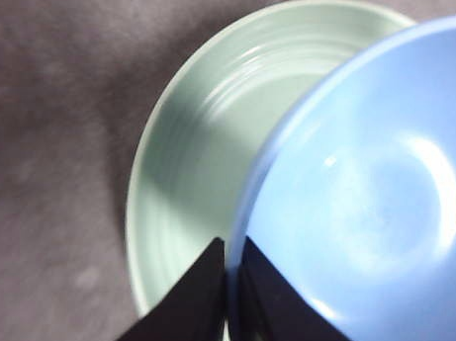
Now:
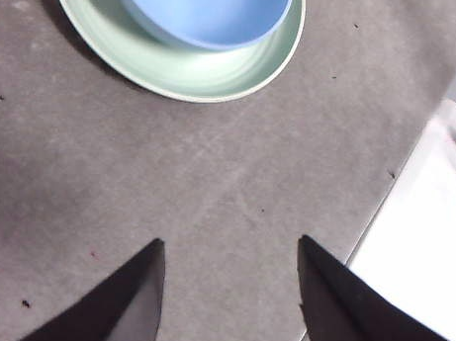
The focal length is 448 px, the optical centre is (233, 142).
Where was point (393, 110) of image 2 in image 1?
out of view
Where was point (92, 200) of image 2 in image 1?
out of view
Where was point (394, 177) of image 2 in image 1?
out of view
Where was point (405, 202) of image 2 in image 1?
out of view
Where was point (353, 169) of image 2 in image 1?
out of view
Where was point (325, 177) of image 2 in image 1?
out of view
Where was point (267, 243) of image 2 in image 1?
out of view
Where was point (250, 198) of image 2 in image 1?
out of view
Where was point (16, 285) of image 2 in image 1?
out of view
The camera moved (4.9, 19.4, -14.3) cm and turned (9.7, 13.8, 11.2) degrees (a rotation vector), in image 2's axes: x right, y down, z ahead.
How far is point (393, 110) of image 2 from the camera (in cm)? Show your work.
Match in image 1: out of view, so can't triangulate
Depth: about 45.9 cm
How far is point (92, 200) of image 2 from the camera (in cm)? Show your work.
Match in image 1: out of view, so can't triangulate
Depth: about 28.2 cm
